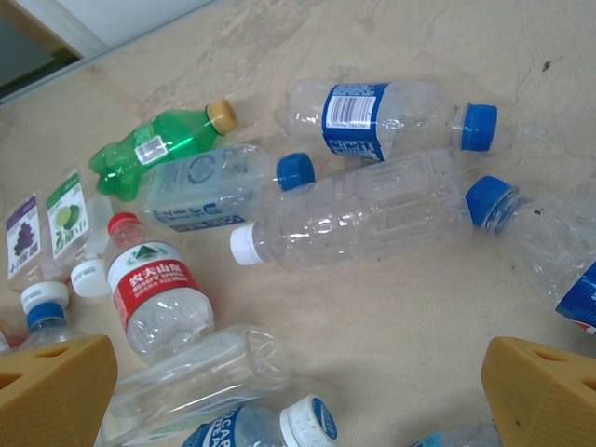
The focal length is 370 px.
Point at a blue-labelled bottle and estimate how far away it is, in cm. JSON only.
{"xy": [304, 424], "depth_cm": 20.2}
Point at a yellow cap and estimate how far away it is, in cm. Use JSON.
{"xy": [220, 111], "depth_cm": 34.1}
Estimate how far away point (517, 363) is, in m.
0.080
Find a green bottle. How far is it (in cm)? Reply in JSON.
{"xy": [179, 134], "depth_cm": 34.3}
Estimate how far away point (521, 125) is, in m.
0.256
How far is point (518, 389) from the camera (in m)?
0.080
